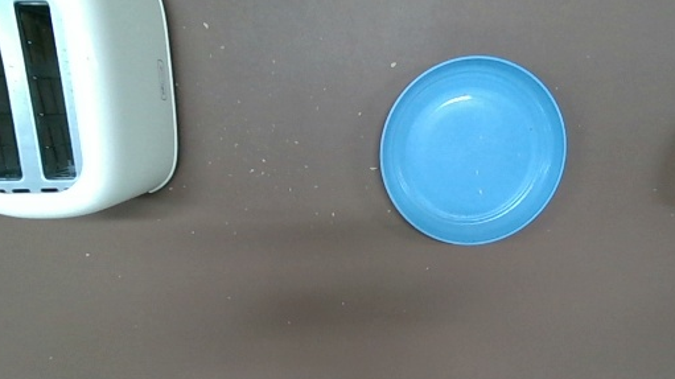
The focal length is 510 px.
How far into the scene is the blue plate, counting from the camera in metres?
0.554 m
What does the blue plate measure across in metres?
0.196 m
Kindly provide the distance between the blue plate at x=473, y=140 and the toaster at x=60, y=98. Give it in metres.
0.391 m
